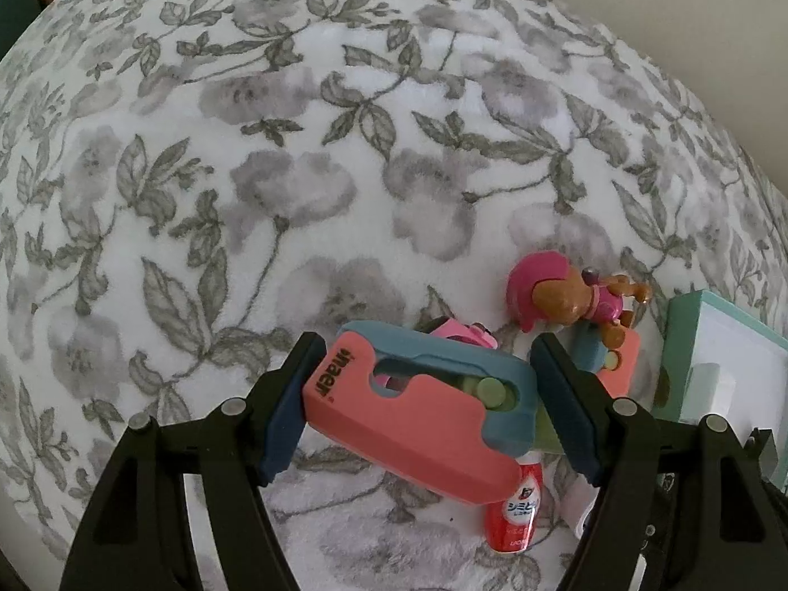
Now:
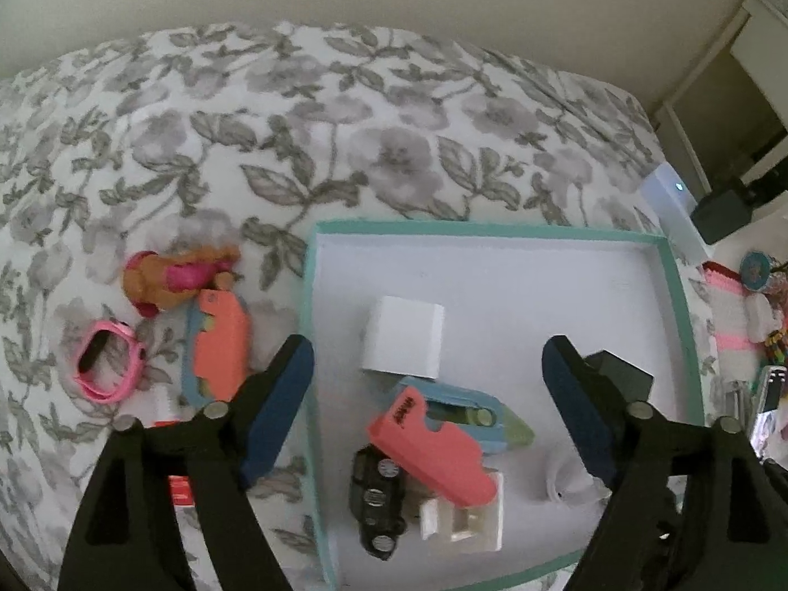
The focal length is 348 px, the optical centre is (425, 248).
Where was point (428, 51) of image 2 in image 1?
[711, 127]
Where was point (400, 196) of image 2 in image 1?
[710, 270]
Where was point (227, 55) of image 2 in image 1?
[558, 29]
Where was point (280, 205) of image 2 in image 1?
[648, 245]
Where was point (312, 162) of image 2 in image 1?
[664, 210]
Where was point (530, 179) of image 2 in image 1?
[762, 285]
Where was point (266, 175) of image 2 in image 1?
[634, 205]
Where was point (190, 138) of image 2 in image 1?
[561, 116]
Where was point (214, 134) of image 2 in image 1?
[588, 131]
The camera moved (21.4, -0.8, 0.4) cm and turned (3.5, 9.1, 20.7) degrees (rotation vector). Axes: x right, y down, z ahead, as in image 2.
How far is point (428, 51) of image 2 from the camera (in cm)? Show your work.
In image 1: (711, 127)
Lens distortion: too large to triangulate
Depth by eye ≈ 33.6 cm
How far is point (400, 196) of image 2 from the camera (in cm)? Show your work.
In image 1: (710, 270)
Lens distortion: too large to triangulate
Depth by eye ≈ 25.1 cm
